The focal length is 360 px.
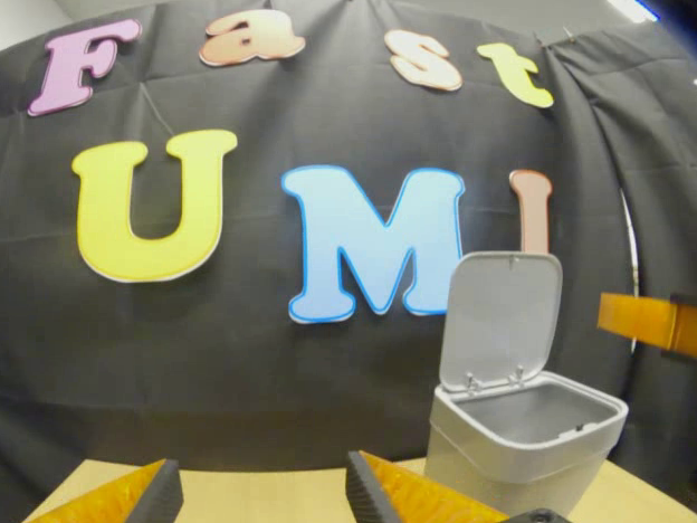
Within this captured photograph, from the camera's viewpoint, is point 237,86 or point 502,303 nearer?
point 502,303

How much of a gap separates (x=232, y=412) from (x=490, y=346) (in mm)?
470

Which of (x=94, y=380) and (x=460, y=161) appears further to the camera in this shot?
(x=460, y=161)

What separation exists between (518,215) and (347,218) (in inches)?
14.85

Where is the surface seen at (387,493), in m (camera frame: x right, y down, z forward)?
(0.019, 0.086, 0.097)

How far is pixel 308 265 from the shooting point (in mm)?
631

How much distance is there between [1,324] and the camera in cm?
47.8

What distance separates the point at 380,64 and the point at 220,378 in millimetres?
847

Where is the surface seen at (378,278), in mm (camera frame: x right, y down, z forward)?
(55, 35, 651)

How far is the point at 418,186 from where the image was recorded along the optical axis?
69.3cm

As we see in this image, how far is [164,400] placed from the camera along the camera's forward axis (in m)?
0.551

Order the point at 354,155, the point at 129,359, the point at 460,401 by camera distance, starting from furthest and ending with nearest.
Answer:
the point at 354,155, the point at 129,359, the point at 460,401

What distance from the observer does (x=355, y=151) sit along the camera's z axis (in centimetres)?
68.2

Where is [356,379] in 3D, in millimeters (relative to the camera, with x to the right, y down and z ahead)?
(23, 244, 628)

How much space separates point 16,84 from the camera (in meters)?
0.533

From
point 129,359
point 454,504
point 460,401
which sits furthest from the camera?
point 129,359

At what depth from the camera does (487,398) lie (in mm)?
450

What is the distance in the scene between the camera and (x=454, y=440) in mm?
365

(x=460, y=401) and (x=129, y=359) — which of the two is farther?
(x=129, y=359)

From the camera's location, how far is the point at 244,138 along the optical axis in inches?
25.25

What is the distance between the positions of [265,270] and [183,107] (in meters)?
0.427

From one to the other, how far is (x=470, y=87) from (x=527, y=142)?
0.623 ft

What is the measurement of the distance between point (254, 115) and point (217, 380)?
1.939 ft
